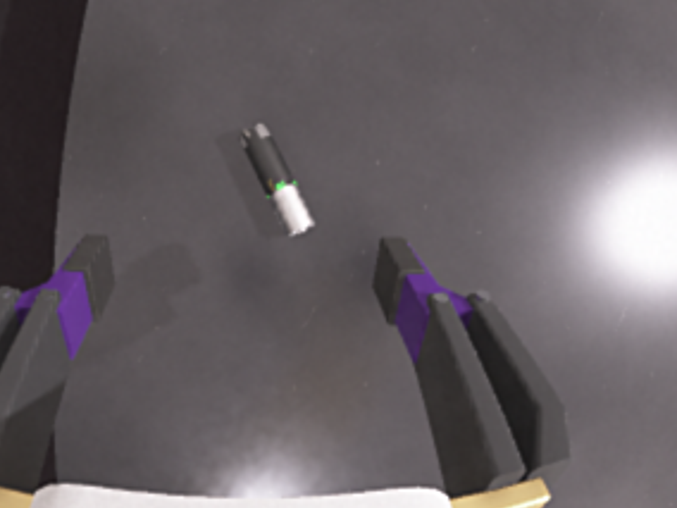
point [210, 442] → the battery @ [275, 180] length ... 171 millimetres
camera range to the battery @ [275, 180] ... 243 millimetres
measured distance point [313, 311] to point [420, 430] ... 102 millimetres
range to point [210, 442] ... 265 millimetres
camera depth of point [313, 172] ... 261 millimetres
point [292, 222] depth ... 244 millimetres
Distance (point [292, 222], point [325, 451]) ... 144 millimetres
